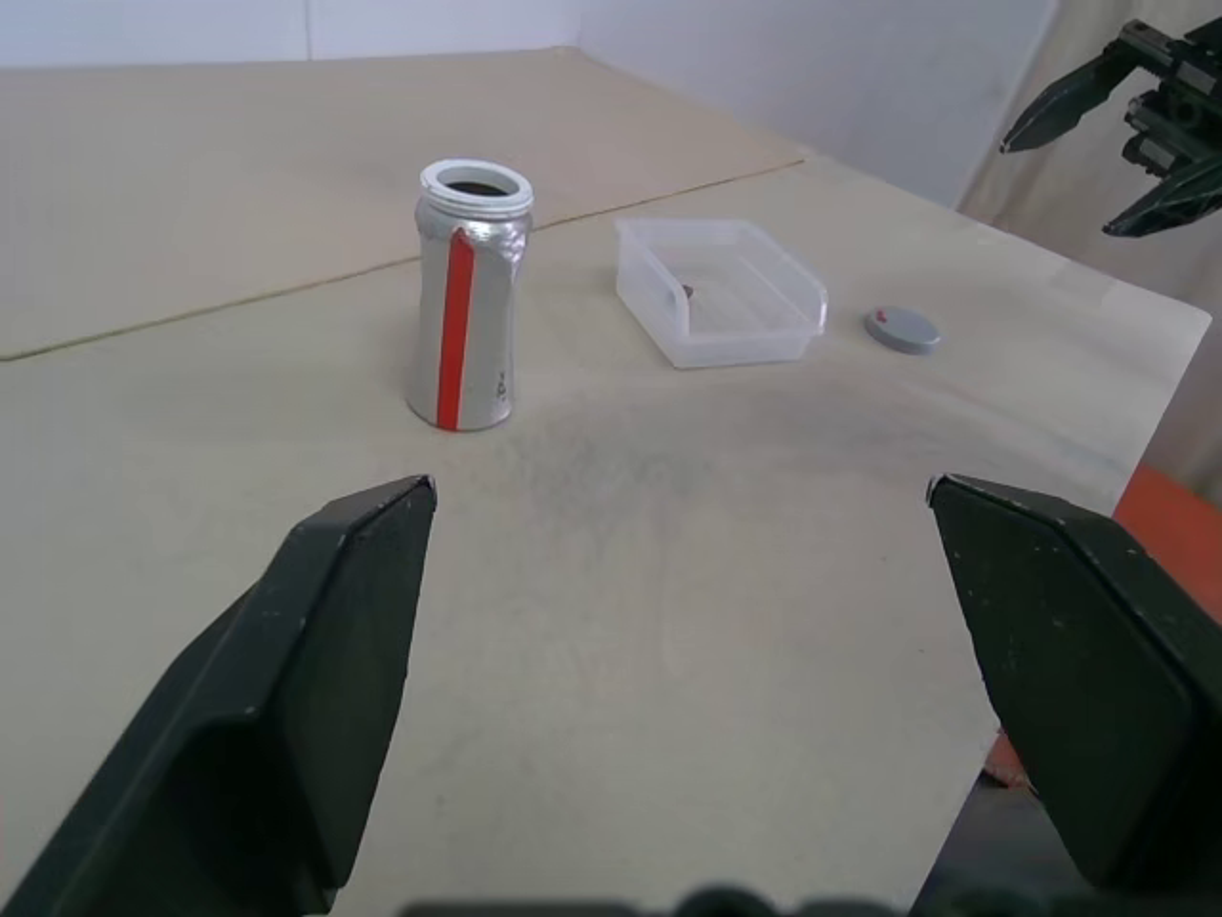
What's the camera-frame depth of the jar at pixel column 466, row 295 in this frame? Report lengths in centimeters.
Roughly 30.3 cm from the viewpoint.

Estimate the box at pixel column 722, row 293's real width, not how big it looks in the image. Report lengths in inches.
I'd estimate 4.8 in.

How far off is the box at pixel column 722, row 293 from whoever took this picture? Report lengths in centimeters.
49.3 cm.

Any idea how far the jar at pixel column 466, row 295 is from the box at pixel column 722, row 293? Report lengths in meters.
Approximately 0.236 m.

